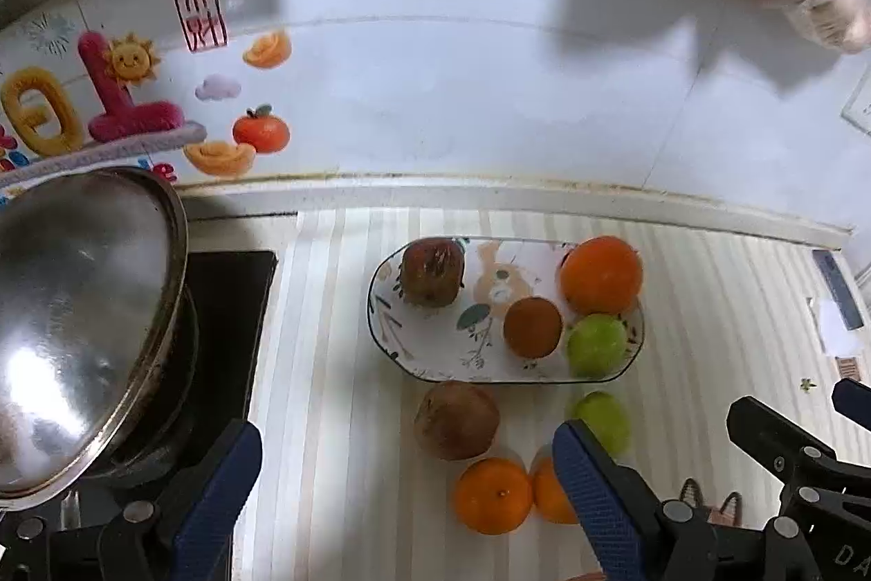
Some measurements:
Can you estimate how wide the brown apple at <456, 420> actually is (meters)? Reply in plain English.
The width across the brown apple at <456, 420> works out to 0.064 m.
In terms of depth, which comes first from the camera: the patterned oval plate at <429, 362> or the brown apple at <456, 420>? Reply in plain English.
For the patterned oval plate at <429, 362> versus the brown apple at <456, 420>, closer to the camera is the brown apple.
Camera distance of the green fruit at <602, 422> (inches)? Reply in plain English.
From the lens, the green fruit at <602, 422> is about 12.3 in away.
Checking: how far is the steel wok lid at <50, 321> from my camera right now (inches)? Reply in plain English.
From where the picture was taken, the steel wok lid at <50, 321> is about 8.5 in away.
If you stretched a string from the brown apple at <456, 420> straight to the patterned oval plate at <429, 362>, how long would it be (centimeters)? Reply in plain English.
The direct distance between the brown apple at <456, 420> and the patterned oval plate at <429, 362> works out to 8.2 cm.
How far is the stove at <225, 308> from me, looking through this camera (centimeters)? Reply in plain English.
The stove at <225, 308> appears at a camera distance of 41.8 cm.
